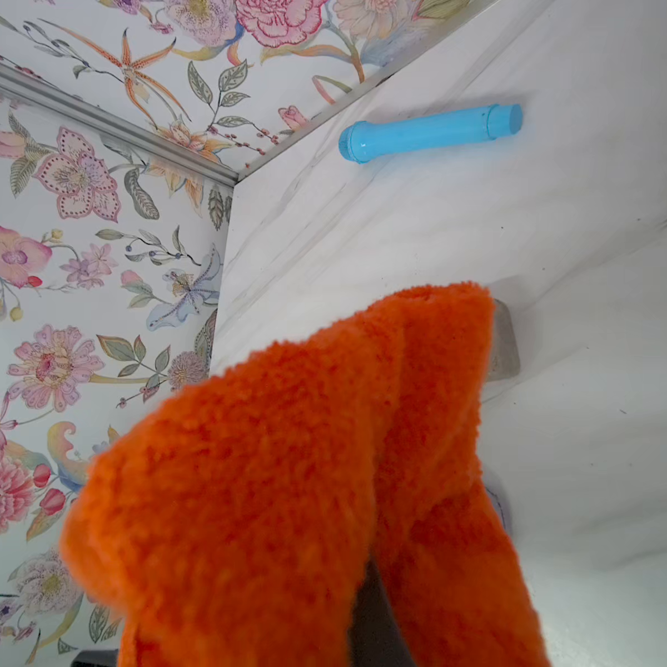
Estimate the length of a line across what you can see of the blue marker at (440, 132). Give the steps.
Actual size: about 21.8 cm
Opposite edges: (339, 145), (522, 122)
Size in pixels = sqrt((522 - 339)^2 + (145 - 122)^2) = 184 px
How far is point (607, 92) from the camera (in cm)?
30.3
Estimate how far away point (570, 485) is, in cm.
28.3
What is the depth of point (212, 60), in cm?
59.2
